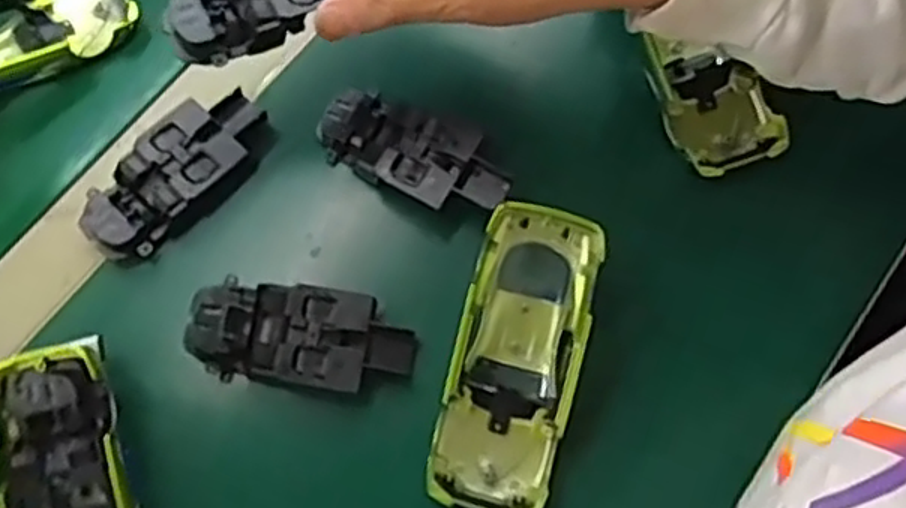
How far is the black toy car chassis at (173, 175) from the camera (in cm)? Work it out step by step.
Edge pixels: (94, 245), (256, 104)
Actual span ≈ 10.6 cm
Apparent span = √((256 − 94)² + (245 − 104)²) = 215 px
Focal length ≈ 890 px
Depth = focal length × actual span ÷ apparent span = 890 × 10.6 ÷ 215 = 43.9 cm
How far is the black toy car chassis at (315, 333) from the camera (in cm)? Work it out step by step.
Edge pixels: (188, 318), (416, 358)
Actual span ≈ 10.6 cm
Apparent span = √((416 − 188)² + (358 − 318)²) = 231 px
Depth = focal length × actual span ÷ apparent span = 890 × 10.6 ÷ 231 = 40.8 cm
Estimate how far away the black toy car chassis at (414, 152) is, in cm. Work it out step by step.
Edge pixels: (322, 115), (510, 194)
Actual span ≈ 10.0 cm
Apparent span = √((510 − 322)² + (194 − 115)²) = 204 px
Depth = focal length × actual span ÷ apparent span = 890 × 10.0 ÷ 204 = 43.6 cm
